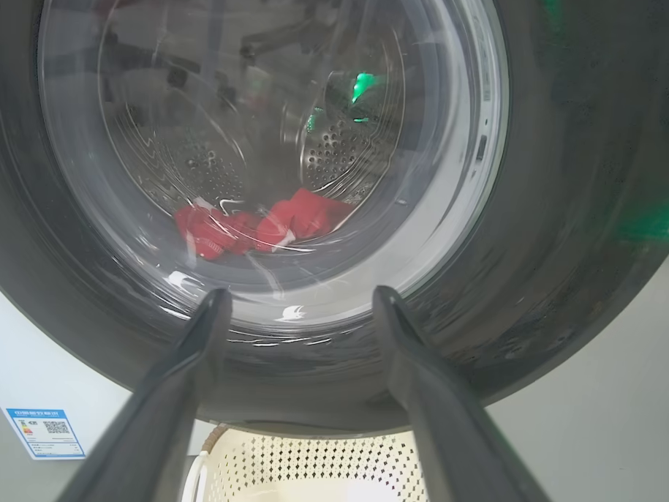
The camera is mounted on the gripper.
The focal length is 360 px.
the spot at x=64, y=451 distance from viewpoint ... 42.8 centimeters
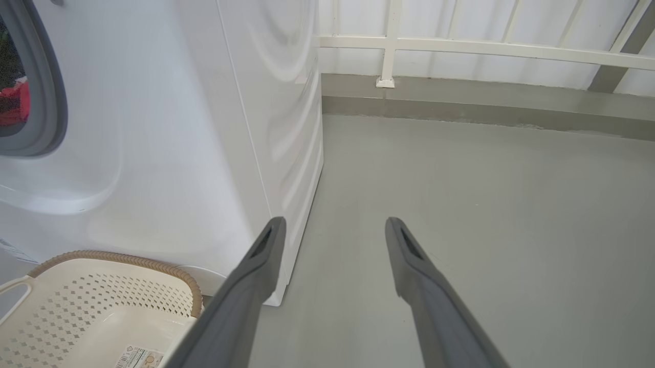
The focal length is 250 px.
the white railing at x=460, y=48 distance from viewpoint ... 91.6 centimeters
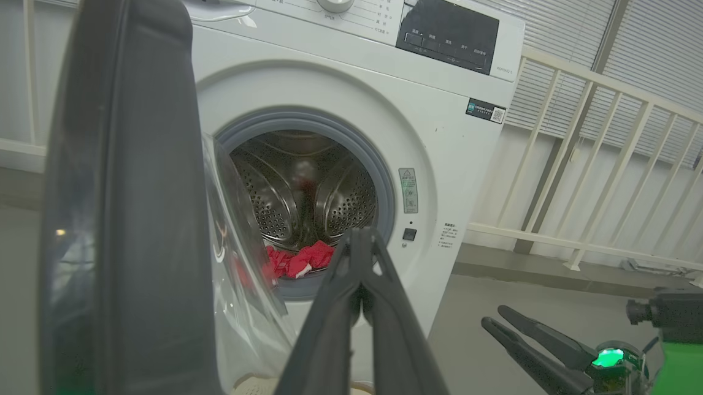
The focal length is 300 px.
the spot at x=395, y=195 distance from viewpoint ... 50.8 centimeters
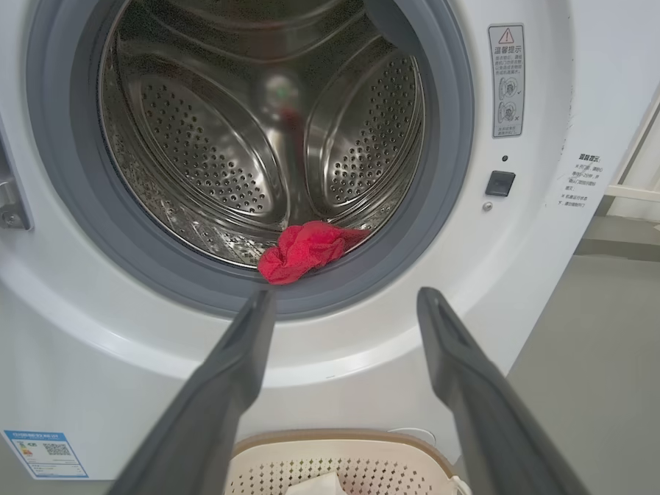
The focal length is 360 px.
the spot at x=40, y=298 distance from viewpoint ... 32.2 centimeters
